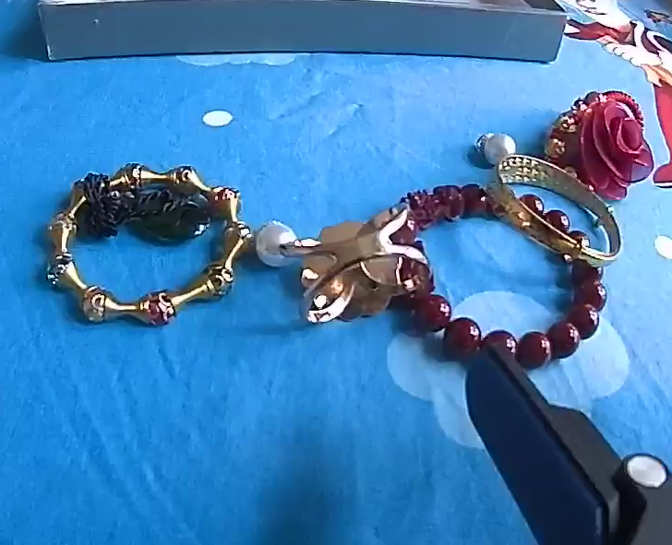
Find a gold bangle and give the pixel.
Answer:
(558, 207)

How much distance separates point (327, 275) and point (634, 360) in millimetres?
114

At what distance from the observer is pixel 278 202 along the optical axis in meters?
0.207

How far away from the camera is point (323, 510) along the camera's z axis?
0.448 feet

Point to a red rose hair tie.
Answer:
(604, 137)

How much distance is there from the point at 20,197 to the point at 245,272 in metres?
0.094

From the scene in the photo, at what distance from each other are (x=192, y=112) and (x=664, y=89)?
0.296 meters

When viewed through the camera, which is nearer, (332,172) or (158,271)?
(158,271)

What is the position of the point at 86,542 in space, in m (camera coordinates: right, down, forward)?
(-0.058, 0.069, 0.120)

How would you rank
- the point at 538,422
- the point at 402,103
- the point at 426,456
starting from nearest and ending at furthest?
the point at 538,422, the point at 426,456, the point at 402,103

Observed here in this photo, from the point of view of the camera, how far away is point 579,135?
22.5 cm

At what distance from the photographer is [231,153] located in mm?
223

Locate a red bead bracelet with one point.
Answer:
(558, 317)

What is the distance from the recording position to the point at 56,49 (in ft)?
0.824

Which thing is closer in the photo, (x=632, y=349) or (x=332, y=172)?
(x=632, y=349)

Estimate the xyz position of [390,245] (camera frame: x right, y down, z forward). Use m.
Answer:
(0.014, -0.007, 0.152)

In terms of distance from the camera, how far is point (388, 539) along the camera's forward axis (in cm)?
13.3

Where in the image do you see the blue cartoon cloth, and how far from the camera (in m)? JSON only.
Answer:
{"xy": [142, 465], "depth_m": 0.137}

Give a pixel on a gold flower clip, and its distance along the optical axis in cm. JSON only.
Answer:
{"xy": [359, 276], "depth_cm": 17.0}

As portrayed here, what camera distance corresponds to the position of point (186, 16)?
255 millimetres

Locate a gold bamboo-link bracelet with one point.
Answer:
[147, 254]

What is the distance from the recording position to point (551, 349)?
0.553ft

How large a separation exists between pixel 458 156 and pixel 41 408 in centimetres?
18.7
